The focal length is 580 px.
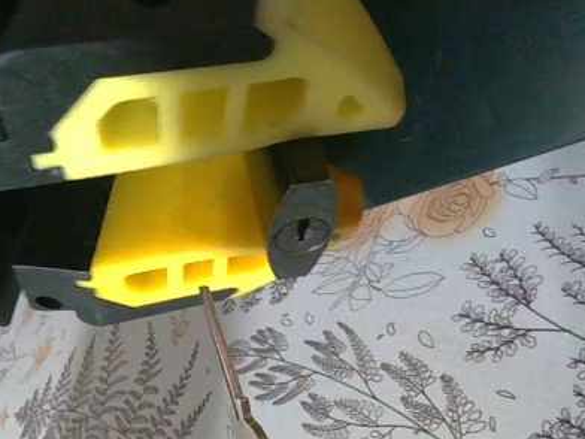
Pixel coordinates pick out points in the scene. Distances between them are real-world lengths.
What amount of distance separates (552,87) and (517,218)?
0.062 m

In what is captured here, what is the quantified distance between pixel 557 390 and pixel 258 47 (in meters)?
0.106

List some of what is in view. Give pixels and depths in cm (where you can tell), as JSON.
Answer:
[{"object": "padlock", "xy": [299, 220], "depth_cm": 11.1}, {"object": "key", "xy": [233, 387]}]

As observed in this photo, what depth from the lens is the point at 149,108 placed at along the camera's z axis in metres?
0.093

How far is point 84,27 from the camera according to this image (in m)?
0.079

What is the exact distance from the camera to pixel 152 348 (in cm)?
25.5

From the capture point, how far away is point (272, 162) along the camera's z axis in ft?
0.356

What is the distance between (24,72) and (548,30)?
92 millimetres

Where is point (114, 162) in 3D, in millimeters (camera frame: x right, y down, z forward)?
(-29, -9, 94)

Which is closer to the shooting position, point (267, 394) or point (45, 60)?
point (45, 60)

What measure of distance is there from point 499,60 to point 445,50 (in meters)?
0.011

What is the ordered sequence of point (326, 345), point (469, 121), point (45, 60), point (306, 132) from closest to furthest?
1. point (45, 60)
2. point (306, 132)
3. point (469, 121)
4. point (326, 345)

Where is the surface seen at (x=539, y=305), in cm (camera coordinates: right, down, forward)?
(6.3, 2.2, 15.2)

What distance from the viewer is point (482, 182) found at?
0.189 meters

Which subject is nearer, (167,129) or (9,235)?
(167,129)

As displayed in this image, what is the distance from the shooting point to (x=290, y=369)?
0.194m

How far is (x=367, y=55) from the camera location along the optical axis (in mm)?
106

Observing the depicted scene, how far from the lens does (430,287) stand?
0.178m
